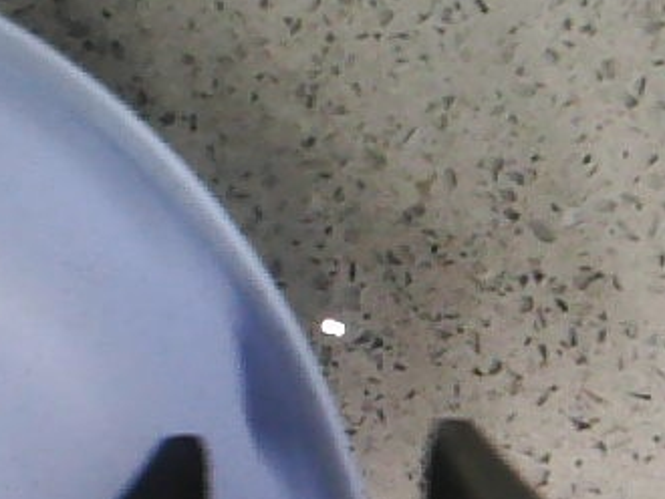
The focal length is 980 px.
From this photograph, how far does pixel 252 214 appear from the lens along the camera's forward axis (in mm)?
163

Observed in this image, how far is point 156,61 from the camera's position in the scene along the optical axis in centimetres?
16.5

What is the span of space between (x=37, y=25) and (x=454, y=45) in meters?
0.070

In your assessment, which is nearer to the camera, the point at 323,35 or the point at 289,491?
the point at 289,491

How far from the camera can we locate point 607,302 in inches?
6.30

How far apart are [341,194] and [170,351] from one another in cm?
3.8

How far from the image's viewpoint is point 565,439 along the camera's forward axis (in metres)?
0.160

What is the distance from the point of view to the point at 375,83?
0.535 ft

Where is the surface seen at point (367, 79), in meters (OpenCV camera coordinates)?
(0.006, -0.028, 0.163)

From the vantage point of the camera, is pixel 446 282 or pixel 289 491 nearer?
pixel 289 491

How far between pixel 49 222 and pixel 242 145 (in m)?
0.034

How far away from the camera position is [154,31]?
0.165 m

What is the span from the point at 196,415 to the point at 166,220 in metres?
0.030

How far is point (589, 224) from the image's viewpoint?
160 mm

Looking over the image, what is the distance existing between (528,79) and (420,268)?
3.6 centimetres

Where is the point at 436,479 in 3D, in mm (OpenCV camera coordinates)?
(11, 25, 106)

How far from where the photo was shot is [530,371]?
6.32 inches

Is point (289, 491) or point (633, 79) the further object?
point (633, 79)

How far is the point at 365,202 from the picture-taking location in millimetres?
163

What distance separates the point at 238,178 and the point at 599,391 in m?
0.068

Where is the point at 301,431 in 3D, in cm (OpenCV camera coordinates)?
(-0.4, 2.6, 14.0)

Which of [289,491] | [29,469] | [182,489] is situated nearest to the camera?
[182,489]

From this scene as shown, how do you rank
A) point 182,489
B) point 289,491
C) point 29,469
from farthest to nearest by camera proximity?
point 29,469, point 289,491, point 182,489
